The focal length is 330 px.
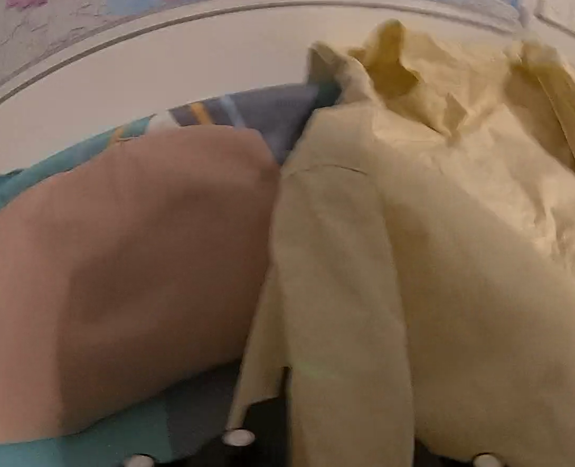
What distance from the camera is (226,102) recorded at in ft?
0.953

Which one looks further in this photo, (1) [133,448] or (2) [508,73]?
(2) [508,73]

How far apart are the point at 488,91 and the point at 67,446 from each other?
0.458 metres

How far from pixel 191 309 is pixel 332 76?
0.912 feet

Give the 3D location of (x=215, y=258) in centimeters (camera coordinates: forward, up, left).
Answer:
(13.4, -1.0, 3.0)

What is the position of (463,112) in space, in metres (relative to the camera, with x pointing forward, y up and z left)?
(0.283, 0.132, -0.174)

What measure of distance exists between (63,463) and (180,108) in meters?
0.293

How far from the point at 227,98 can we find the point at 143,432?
0.279 m

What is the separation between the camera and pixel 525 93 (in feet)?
0.864

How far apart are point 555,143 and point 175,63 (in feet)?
1.261

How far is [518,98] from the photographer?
0.885 feet

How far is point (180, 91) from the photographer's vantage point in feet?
0.907

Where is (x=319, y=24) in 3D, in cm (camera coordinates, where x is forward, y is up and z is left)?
(26.6, 20.4, -2.6)

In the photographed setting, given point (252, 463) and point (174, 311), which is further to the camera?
point (174, 311)

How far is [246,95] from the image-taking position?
294 mm

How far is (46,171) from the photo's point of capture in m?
0.260

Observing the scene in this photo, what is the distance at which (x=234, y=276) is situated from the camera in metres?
0.132

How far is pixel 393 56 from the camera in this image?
27.1 cm

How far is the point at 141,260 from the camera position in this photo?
0.134m

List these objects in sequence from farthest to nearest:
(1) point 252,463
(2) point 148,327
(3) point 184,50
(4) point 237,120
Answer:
(4) point 237,120 > (3) point 184,50 > (2) point 148,327 > (1) point 252,463

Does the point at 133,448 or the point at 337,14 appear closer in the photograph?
the point at 133,448

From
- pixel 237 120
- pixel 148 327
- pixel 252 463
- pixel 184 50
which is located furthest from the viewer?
pixel 237 120

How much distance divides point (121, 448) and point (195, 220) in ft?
0.385
